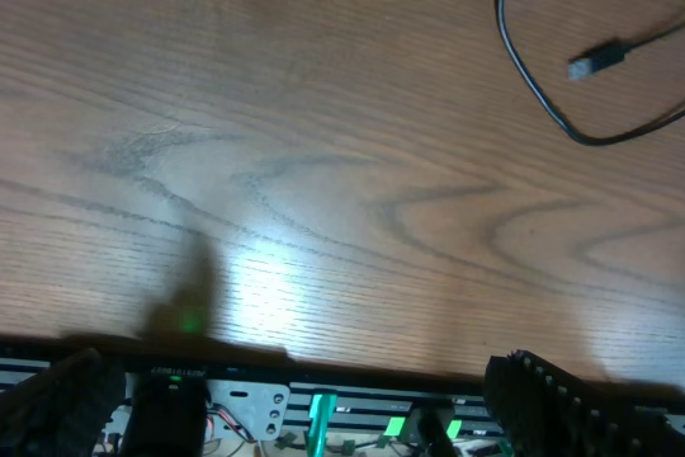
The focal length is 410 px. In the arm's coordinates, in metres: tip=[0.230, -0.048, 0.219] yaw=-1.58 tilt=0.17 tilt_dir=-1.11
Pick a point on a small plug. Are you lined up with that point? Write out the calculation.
Small plug: at (604, 56)
Going straight down, the gripper lands at: (260, 159)
Error right in the picture: about 0.257 m
Error up in the picture: about 0.076 m
Picture right, in the arm's axes = (cos(yaw), sin(yaw)) = (cos(-1.58), sin(-1.58)) = (-0.009, -1.000)
Picture up, in the arm's axes = (-sin(yaw), cos(yaw)) = (1.000, -0.009)
Move = error right * picture right + error up * picture up = 0.257 * (-0.009, -1.000) + 0.076 * (1.000, -0.009) = (0.074, -0.258) m
New position = tip + move = (0.230, -0.048) + (0.074, -0.258) = (0.304, -0.306) m
Distance to move = sqrt(0.074^2 + (-0.258)^2) = 0.268 m
Lined up (within 0.02 m)? 0.268 >= 0.02, so no
